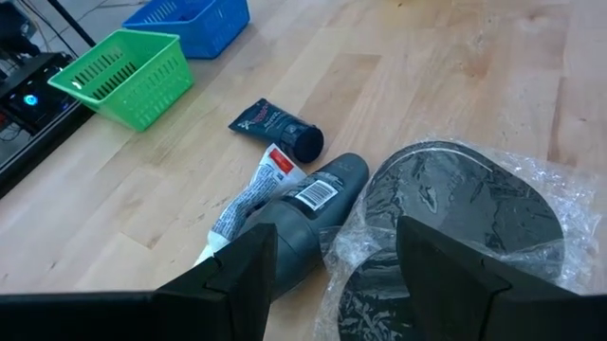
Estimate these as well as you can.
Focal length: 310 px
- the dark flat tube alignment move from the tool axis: Left by 3.4 centimetres and up by 0.6 centimetres
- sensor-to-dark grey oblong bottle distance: 17.9 centimetres
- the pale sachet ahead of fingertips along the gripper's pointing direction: 9.6 centimetres
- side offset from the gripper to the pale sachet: Left by 4.6 centimetres
